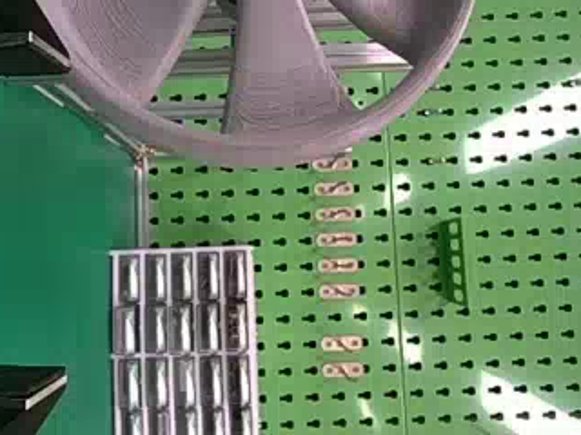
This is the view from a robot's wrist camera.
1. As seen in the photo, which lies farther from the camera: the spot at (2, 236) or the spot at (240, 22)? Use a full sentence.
Between the spot at (2, 236) and the spot at (240, 22), the one lying at greater depth is the spot at (2, 236).
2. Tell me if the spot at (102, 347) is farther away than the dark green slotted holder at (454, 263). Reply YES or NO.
NO
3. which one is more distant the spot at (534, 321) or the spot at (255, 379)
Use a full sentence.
Ranking the spot at (534, 321) and the spot at (255, 379) by depth, the farther comes out as the spot at (534, 321).
